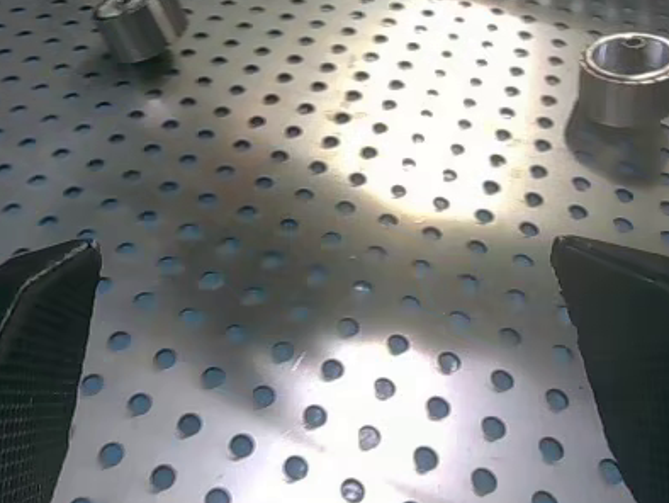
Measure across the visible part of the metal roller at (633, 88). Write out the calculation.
True span ≈ 3.6 cm
Edges: (633, 33), (633, 126)
Span in pixels = 126 - 33 = 93 px
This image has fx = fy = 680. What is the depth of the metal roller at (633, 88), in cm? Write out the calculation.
Distance from the camera = focal length · true span / span in pixels = 680 · 3.6 / 93 = 26.3 cm
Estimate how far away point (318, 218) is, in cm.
22.9
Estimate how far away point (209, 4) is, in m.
0.321
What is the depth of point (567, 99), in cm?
27.0
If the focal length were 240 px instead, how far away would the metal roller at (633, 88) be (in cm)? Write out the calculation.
Distance from the camera = focal length · true span / span in pixels = 240 · 3.6 / 93 = 9.3 cm
